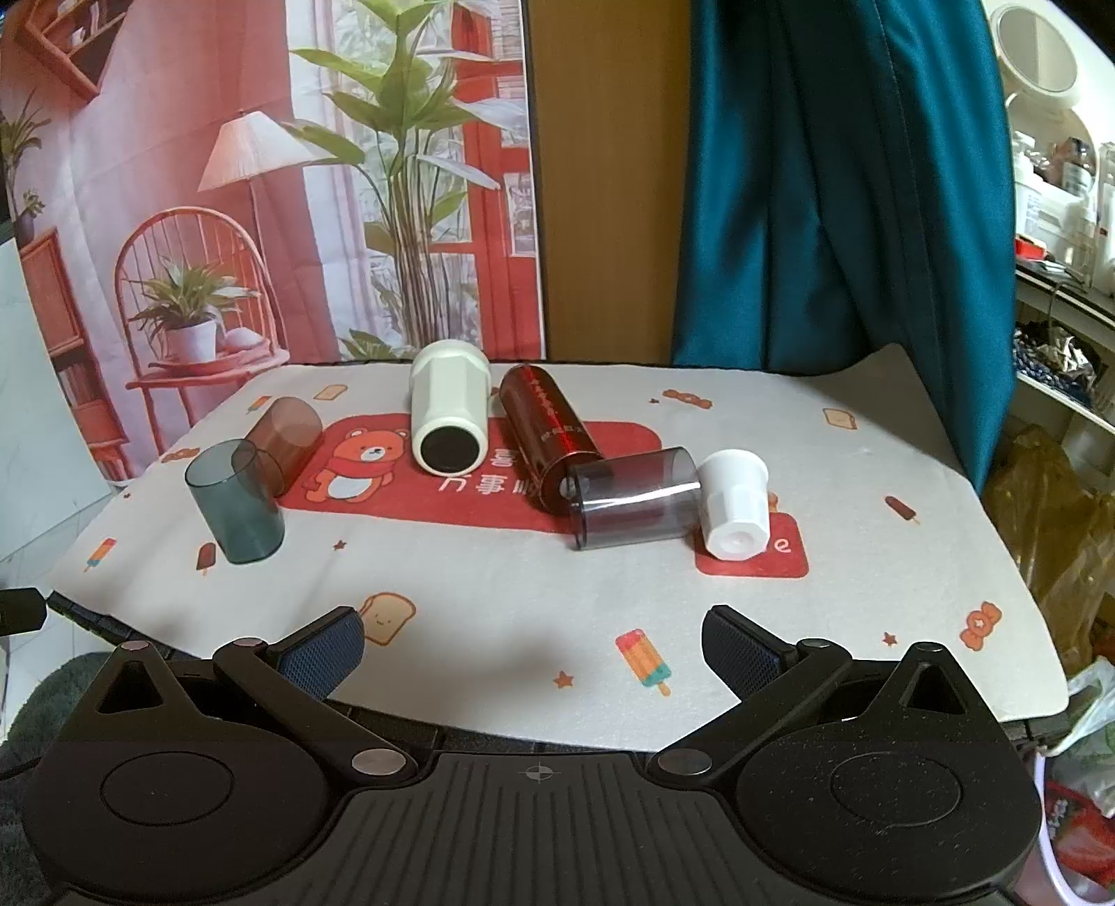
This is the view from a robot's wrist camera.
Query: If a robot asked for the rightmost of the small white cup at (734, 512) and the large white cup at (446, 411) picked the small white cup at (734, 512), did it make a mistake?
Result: no
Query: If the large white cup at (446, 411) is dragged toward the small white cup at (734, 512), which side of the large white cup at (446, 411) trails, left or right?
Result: left
